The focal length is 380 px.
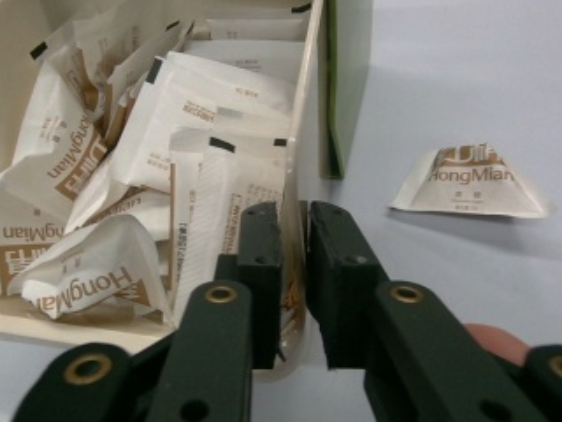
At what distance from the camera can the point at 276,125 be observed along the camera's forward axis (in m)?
0.13

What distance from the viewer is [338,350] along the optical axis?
3.06 inches

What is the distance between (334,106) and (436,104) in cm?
11.6

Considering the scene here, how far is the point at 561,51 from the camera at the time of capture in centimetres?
26.0

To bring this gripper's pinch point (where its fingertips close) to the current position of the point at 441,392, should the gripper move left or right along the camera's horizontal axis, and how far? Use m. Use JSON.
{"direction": "right", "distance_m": 0.018}

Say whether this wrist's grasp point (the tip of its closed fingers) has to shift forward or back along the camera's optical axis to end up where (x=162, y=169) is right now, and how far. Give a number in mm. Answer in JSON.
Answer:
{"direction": "forward", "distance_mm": 25}

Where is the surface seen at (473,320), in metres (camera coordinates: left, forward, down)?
(-0.079, 0.160, 0.045)

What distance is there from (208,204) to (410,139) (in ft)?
0.54

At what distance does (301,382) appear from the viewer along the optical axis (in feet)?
0.51

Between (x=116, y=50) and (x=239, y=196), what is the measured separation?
11.5 centimetres

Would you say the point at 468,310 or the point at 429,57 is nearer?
the point at 468,310

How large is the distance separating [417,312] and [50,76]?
0.17 metres

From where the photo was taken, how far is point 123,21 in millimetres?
170

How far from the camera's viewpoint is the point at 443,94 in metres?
0.25

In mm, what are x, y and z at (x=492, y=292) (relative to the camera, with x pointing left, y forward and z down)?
(-90, 166, 35)

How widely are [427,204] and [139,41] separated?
160 mm

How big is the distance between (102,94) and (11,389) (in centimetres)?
14.3

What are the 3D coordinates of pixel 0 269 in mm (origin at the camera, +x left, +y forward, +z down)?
(106, 138, 22)

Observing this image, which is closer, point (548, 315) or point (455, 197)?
point (548, 315)

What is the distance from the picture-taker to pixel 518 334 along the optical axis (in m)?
0.15

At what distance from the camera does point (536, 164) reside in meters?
0.20

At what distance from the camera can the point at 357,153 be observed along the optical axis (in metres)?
0.23

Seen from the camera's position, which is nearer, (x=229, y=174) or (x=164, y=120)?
(x=229, y=174)

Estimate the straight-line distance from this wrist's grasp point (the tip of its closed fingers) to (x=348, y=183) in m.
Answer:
0.11

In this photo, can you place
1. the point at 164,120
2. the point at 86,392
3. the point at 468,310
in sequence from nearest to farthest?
the point at 86,392 → the point at 164,120 → the point at 468,310

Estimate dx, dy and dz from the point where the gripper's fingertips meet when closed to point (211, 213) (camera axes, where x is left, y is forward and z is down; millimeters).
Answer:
(22, -9, -6)

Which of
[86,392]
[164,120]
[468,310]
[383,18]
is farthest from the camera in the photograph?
[383,18]
